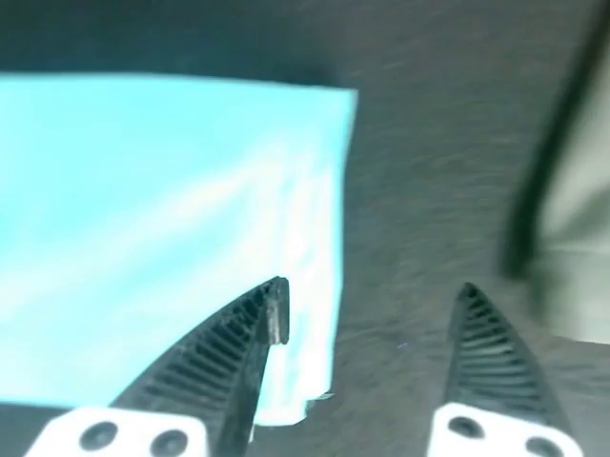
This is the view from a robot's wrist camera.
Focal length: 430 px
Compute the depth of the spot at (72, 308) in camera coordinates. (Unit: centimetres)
20.5
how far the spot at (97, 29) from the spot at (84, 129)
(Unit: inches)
1.7
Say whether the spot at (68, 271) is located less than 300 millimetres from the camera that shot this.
Yes.
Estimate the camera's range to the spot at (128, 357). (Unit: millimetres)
209
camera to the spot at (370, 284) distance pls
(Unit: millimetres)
208
